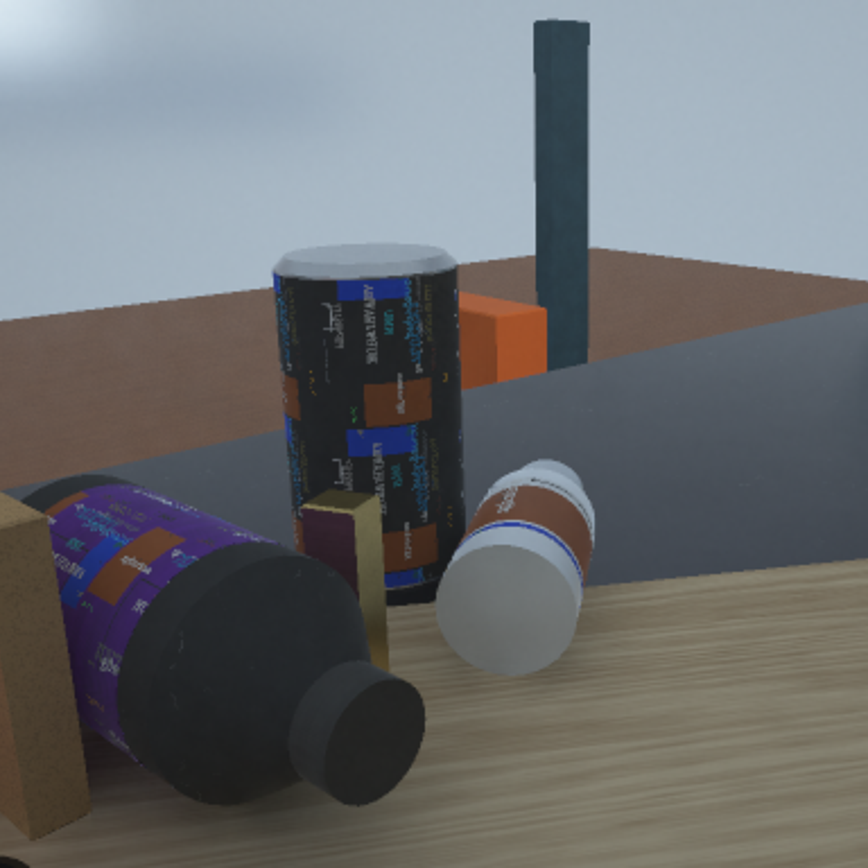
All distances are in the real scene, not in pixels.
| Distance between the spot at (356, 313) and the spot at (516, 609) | 113 mm |
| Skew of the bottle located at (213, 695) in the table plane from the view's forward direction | 43° |
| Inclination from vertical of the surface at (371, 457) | 0° |
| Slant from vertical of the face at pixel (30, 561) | 0° |
